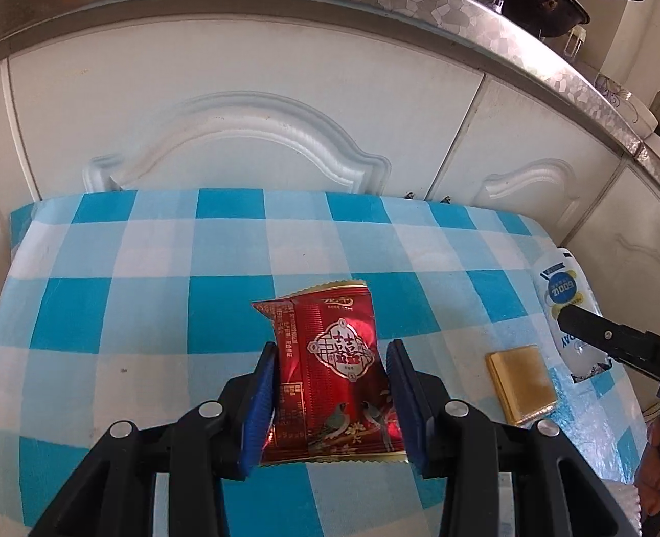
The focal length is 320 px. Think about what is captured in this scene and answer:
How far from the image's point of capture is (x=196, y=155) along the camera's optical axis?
0.230 meters

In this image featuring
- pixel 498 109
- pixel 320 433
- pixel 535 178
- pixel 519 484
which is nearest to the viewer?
pixel 519 484

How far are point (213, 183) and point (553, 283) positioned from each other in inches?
11.10

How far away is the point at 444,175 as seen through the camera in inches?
12.54

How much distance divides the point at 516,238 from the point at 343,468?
0.329m

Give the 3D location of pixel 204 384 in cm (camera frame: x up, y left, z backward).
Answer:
(-6.3, 6.8, -15.3)

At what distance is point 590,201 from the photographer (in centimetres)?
43.7

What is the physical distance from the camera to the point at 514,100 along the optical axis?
0.818ft

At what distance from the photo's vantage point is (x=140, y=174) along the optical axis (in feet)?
0.740

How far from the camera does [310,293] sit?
13.6 cm

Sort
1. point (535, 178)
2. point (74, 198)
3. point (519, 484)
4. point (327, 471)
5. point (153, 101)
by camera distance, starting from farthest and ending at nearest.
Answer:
point (535, 178)
point (74, 198)
point (153, 101)
point (327, 471)
point (519, 484)

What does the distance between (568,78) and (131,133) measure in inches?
15.98

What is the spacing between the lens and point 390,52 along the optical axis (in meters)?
0.199

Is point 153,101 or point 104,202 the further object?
point 104,202

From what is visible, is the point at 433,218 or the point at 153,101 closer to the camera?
the point at 153,101

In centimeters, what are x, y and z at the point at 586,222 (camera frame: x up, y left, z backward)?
(9.3, -50.9, -46.4)

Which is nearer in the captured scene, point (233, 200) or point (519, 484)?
point (519, 484)

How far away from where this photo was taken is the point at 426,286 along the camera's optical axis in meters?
0.243

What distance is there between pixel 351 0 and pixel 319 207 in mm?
174

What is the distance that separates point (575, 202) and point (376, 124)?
1.435 feet

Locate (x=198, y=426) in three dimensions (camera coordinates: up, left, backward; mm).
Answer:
(-42, 35, -71)

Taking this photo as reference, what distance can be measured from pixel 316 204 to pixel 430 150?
0.421 feet

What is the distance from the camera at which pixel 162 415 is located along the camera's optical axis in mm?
134
